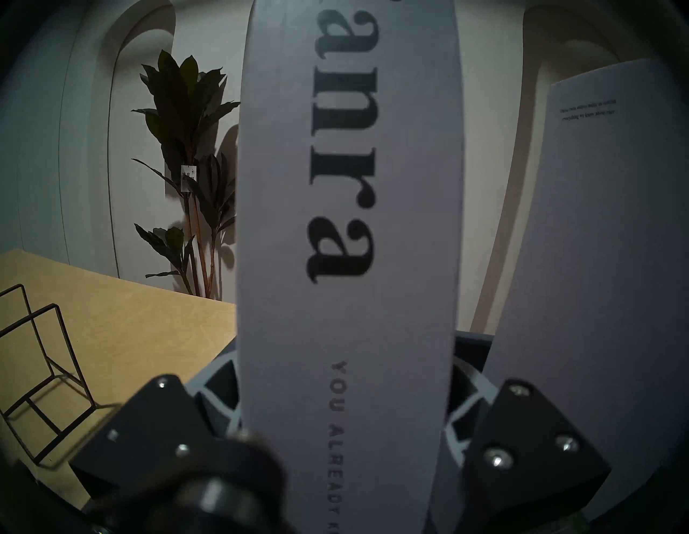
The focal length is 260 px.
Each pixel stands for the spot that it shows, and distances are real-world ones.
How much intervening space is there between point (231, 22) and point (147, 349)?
1566 mm

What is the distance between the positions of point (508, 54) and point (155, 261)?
2.449 m

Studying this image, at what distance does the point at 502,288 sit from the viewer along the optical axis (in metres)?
1.398

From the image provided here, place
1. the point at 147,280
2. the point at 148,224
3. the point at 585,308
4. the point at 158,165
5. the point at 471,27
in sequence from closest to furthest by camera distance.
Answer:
the point at 585,308, the point at 471,27, the point at 158,165, the point at 148,224, the point at 147,280

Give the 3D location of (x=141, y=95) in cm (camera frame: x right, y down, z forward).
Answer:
(-135.4, -117.2, 147.4)

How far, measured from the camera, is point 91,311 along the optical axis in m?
0.433

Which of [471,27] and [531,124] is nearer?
[471,27]

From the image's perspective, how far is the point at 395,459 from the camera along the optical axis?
0.060 meters

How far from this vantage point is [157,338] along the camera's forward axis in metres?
0.392

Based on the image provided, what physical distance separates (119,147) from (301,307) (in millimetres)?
2406

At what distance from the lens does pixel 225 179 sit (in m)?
1.304

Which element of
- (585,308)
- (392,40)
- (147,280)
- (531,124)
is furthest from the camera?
(147,280)

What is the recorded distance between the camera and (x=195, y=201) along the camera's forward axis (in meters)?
1.252

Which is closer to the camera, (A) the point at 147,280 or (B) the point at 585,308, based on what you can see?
(B) the point at 585,308

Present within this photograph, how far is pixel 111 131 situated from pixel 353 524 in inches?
100.20

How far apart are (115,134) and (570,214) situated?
98.27 inches

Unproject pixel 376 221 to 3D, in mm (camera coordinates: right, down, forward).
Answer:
(8, -10, 56)

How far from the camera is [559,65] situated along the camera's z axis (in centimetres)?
101.9

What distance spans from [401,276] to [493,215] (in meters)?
1.300

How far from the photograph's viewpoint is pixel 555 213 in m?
0.133

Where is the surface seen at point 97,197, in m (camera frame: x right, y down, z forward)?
(-1.816, -0.523, 1.649)

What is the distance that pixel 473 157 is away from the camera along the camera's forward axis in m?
1.090
